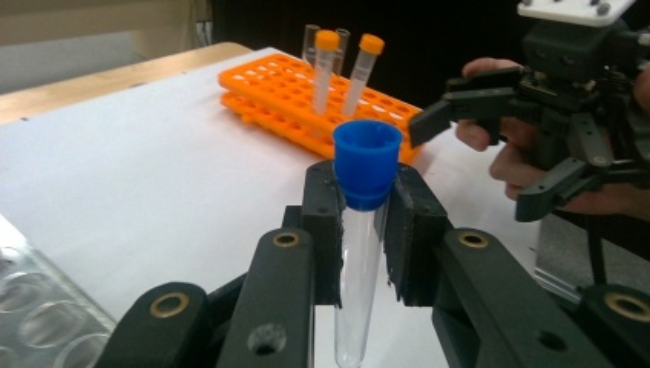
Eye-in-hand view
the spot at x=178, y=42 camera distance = 169.2 cm
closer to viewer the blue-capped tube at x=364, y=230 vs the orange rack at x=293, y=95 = the blue-capped tube
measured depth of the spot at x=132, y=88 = 42.3 cm
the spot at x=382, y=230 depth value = 10.1 cm
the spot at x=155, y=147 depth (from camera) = 34.2 cm
